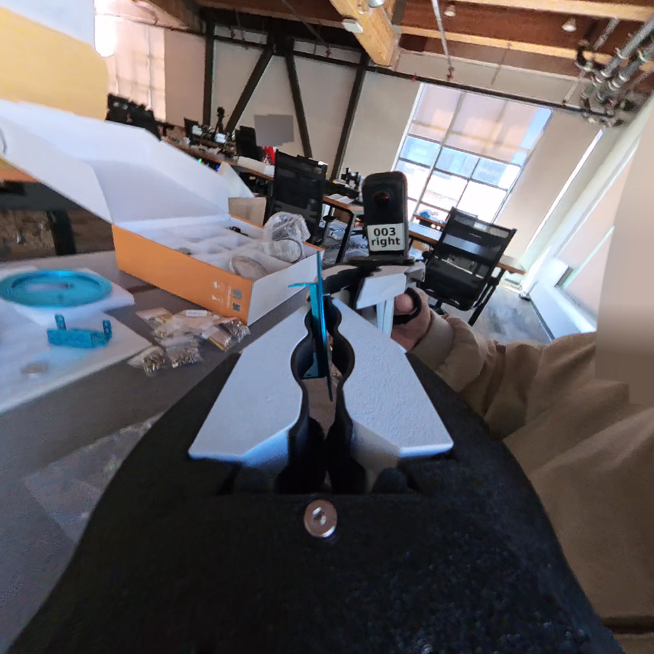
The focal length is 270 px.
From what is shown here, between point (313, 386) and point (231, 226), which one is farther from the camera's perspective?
point (231, 226)

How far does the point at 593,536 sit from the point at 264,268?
22.76 inches

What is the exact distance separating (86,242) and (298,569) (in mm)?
2778

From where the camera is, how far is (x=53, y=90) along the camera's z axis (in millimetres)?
851

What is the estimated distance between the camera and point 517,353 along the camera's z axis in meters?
0.416

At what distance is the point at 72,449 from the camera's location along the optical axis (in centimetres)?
24.6

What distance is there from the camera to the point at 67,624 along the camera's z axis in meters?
0.040

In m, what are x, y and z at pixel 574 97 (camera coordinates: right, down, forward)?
(3.831, -3.556, 4.254)

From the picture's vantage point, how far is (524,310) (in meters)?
4.010

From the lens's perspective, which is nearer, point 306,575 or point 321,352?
point 306,575

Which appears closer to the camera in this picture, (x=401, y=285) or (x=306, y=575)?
(x=306, y=575)

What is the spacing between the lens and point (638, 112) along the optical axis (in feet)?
12.804

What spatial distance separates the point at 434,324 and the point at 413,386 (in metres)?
0.278

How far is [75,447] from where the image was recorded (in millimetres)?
247

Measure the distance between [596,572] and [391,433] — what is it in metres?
0.297

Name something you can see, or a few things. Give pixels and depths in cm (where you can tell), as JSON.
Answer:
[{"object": "blue bracket", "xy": [79, 334], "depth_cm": 32.5}, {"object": "blue ring", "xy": [53, 286]}]

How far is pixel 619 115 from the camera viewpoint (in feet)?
13.171

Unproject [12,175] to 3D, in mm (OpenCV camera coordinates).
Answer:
(-914, -440, 797)
